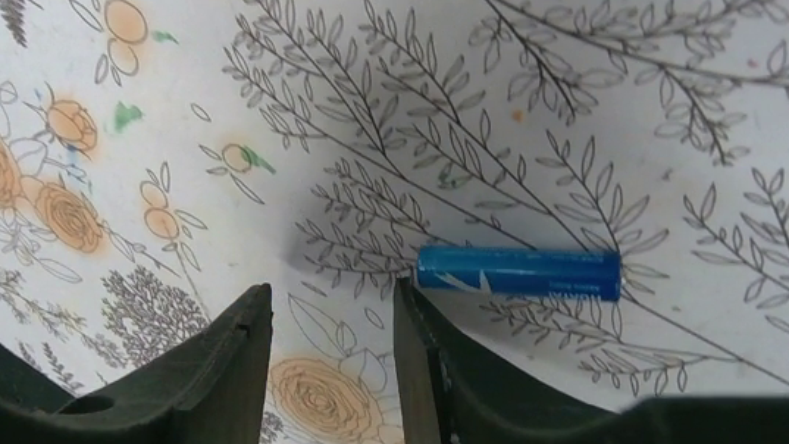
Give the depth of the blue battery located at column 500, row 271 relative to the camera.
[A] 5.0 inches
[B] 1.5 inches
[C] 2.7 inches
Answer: A
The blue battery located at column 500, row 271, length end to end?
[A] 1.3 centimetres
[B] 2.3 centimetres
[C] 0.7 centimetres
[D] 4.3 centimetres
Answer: D
